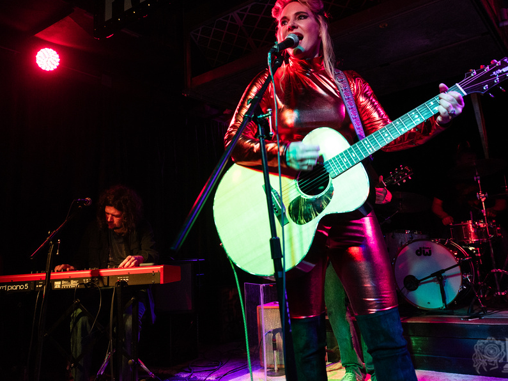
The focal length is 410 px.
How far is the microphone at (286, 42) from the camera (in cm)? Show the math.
Edge pixels: (272, 53), (298, 34)
Actual size across the line of sight: about 15.2 cm
Size in the image = sqrt((298 - 272)^2 + (53 - 34)^2) = 32 px
Distance from the camera = focal length * actual size / size in the image = 410 * 15.2 / 32 = 194.8 cm
